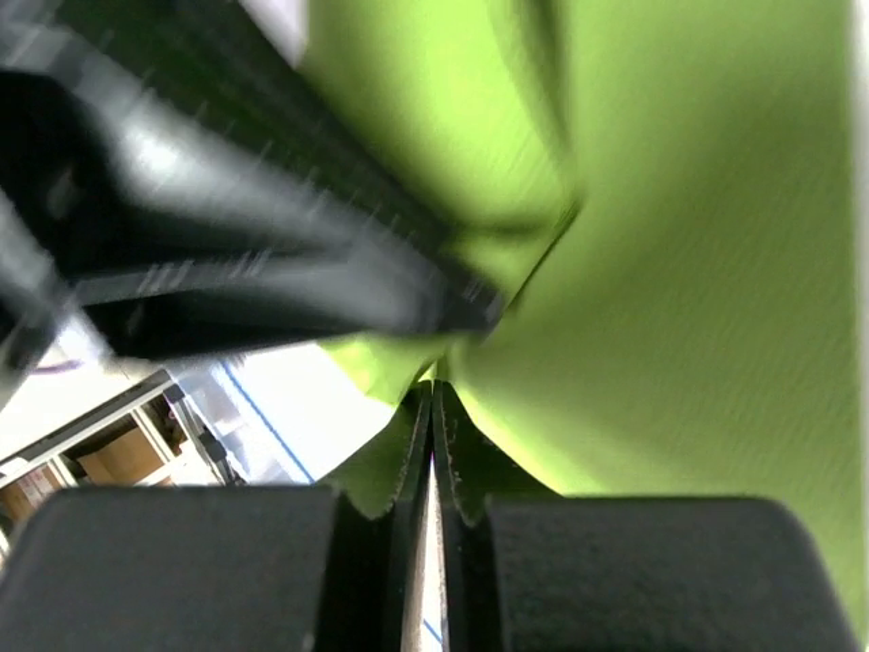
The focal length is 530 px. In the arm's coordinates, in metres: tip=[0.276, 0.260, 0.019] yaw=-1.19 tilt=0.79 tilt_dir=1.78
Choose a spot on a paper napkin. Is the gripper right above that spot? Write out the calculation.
Paper napkin: pixel (679, 272)
Going straight down, the gripper lands at: (464, 370)
Offset right in the image ~ 0.048 m
Offset up in the image ~ 0.061 m
Image right, in the arm's axes = (cos(yaw), sin(yaw)) = (cos(-1.19), sin(-1.19)) = (0.372, -0.928)
Image up, in the arm's axes = (-sin(yaw), cos(yaw)) = (0.928, 0.372)
Move = offset right * image right + offset up * image up = 0.048 * (0.372, -0.928) + 0.061 * (0.928, 0.372) = (0.074, -0.022) m
Target = tip + move = (0.276, 0.260) + (0.074, -0.022) = (0.350, 0.238) m
Distance to move = sqrt(0.074**2 + (-0.022)**2) = 0.077 m
Lined up (within 0.02 m)? 0.077 >= 0.02, so no
